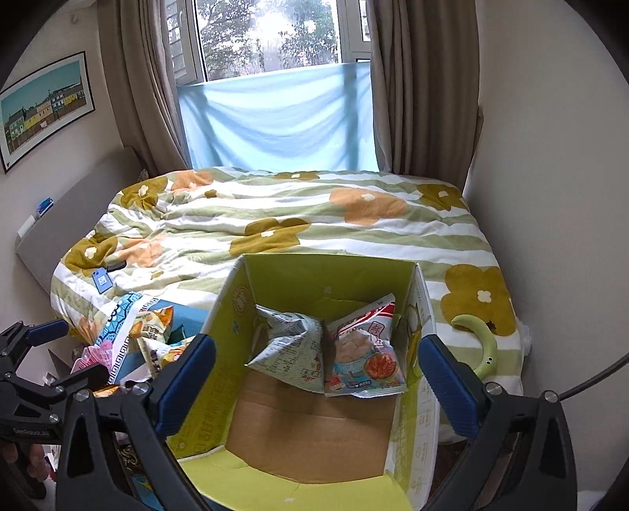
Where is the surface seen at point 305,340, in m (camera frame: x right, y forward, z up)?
(-0.013, 0.283, -0.090)

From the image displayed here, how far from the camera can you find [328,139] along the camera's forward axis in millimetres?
1305

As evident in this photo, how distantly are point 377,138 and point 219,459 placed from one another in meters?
1.39

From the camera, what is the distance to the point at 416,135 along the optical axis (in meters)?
1.07

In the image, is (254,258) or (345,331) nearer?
(345,331)

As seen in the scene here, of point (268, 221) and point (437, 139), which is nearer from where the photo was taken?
point (268, 221)

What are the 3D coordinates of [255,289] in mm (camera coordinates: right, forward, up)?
(-92, 358, -35)

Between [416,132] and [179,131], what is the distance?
1.45 meters

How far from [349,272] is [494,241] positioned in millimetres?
931

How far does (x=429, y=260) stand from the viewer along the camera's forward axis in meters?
0.70

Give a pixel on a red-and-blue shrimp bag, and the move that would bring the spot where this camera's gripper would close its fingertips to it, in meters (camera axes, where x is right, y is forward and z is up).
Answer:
[366, 354], offset (0.060, 0.143, -0.069)

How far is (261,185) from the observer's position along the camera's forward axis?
1100 mm

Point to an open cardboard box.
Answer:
[232, 315]

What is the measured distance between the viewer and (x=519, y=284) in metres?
0.65

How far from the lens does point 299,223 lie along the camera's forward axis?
2.868 ft

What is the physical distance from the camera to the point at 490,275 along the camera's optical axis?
0.61m

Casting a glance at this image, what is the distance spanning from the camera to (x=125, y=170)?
1154mm

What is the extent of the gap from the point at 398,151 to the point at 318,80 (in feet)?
2.00

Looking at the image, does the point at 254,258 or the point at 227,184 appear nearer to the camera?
the point at 254,258

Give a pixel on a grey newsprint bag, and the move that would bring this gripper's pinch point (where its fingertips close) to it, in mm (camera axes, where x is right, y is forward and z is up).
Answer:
(295, 350), offset (-25, 149, -64)

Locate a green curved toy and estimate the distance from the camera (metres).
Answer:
(489, 346), 0.457 metres
